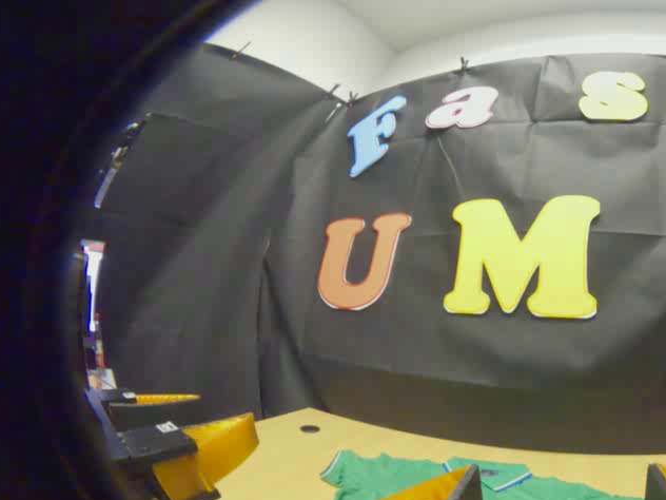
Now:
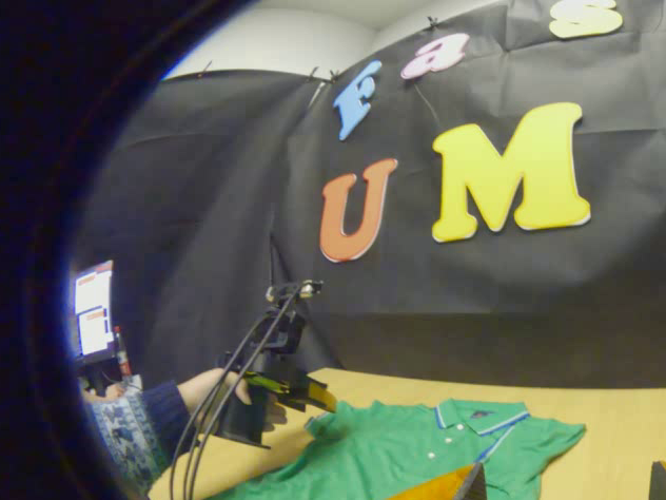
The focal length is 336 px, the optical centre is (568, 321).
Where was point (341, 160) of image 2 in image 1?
[349, 199]
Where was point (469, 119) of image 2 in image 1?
[491, 193]
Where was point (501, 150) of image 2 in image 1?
[520, 234]
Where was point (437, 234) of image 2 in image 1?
[449, 305]
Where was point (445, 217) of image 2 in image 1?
[458, 290]
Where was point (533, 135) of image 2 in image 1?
[553, 226]
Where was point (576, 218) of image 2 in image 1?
[584, 313]
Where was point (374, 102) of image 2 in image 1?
[392, 144]
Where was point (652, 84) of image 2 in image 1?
[664, 185]
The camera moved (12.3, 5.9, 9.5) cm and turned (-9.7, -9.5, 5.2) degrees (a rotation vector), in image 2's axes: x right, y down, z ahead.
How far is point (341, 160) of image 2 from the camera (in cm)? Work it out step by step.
Same point in image 1: (349, 199)
Lens distortion: too large to triangulate
Depth ~ 75.1 cm
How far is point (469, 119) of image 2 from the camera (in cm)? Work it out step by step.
Same point in image 1: (491, 193)
Lens distortion: too large to triangulate
Depth ~ 62.5 cm
